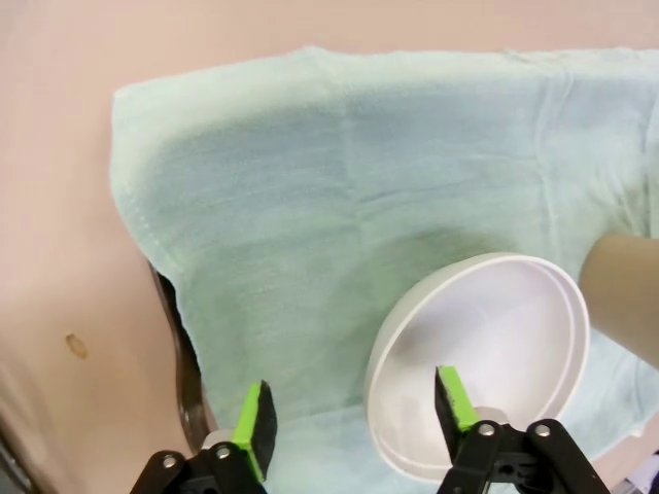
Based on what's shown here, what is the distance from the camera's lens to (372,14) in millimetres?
157

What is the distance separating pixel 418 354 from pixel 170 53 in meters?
0.187

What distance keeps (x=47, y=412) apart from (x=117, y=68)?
0.610 ft

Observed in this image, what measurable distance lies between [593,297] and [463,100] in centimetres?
15.9

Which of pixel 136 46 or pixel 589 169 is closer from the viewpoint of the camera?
pixel 136 46

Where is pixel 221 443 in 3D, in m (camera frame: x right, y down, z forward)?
(-0.028, 0.053, 0.094)

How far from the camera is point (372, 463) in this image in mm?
210

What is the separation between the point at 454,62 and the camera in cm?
16.9

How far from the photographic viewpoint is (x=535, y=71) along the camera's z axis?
0.579 ft

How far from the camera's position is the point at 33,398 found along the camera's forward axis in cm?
15.4

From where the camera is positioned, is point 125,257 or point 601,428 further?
point 601,428

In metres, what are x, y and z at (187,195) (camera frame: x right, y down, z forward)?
(-0.058, -0.026, 0.152)

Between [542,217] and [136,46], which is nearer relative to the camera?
[136,46]

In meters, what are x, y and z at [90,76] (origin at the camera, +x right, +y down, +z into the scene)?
(-0.104, -0.080, 0.131)

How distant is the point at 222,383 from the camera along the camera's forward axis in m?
0.177

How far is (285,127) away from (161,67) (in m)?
0.063

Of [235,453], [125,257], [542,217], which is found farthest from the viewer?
[542,217]

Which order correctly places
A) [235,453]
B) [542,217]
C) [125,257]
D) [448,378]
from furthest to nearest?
1. [542,217]
2. [125,257]
3. [448,378]
4. [235,453]

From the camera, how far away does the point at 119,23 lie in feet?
0.420

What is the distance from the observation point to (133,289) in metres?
0.159

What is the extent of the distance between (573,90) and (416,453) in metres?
0.233

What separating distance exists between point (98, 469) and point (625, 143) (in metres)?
0.441

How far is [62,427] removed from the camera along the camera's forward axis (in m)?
0.162
